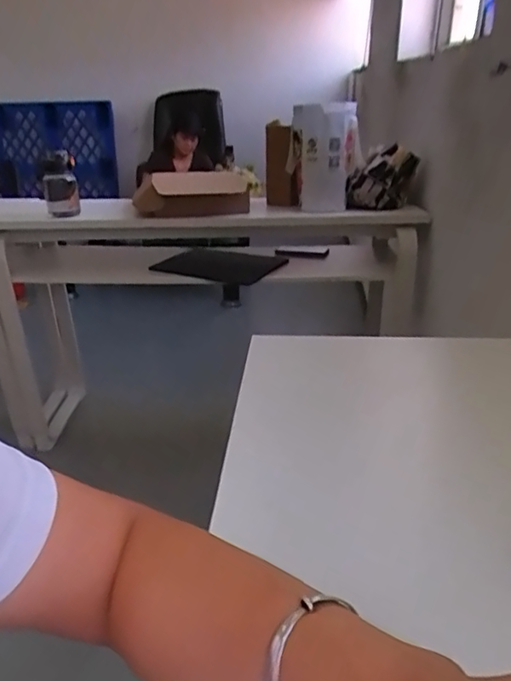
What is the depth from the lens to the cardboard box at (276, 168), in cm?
145.7
